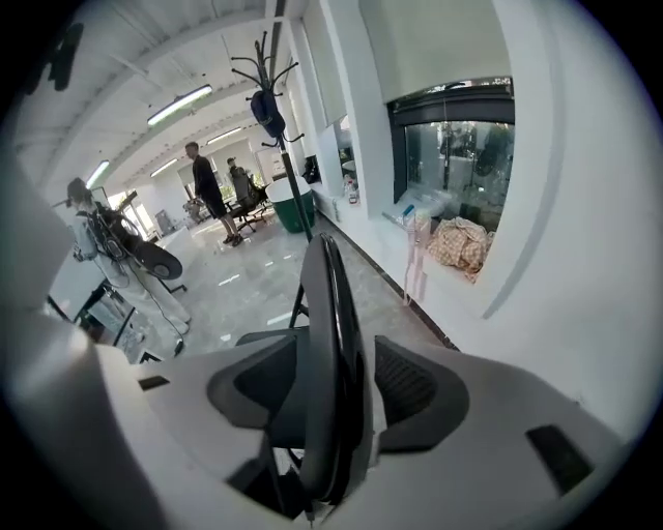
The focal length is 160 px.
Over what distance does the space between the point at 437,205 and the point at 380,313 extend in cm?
75.7

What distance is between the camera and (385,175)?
0.93 meters

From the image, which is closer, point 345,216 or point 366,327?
point 366,327

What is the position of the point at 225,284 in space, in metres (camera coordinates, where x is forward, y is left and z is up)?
(1.578, 1.240, -0.265)

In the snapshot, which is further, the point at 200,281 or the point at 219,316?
the point at 200,281

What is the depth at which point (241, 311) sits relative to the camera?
1.22 metres

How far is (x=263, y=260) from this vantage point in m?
1.80

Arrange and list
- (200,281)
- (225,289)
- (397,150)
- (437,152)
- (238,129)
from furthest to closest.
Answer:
(238,129) > (200,281) > (225,289) > (397,150) > (437,152)

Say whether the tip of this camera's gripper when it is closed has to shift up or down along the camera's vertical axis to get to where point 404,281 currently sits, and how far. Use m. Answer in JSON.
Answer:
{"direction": "down", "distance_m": 0.065}

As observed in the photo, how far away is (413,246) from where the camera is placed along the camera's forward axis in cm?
71.8

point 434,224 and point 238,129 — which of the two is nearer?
point 434,224

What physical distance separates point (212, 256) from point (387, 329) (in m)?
2.78

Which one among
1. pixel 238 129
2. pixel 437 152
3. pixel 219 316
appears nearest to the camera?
pixel 437 152

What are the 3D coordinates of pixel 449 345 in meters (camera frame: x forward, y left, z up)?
(0.657, -0.610, -0.445)

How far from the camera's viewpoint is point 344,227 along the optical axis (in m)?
1.65

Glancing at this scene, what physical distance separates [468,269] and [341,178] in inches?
63.46

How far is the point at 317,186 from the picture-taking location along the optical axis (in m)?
2.38

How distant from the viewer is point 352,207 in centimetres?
131.1

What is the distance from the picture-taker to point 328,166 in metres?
1.58

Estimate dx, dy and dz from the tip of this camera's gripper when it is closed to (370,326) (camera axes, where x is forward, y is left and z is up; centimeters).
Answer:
(80.4, -23.4, -35.2)

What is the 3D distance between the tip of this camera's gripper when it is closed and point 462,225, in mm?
805

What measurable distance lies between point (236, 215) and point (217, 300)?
184.1 centimetres

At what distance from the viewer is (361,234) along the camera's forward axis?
1315mm

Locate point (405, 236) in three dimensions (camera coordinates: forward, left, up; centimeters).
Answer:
(82.8, -40.4, 13.8)

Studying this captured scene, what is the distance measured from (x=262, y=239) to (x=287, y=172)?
5.370 ft

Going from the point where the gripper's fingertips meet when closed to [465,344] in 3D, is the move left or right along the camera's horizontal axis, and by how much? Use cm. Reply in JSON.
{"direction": "right", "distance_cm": 63.0}

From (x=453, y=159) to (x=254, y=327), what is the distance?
168.6cm
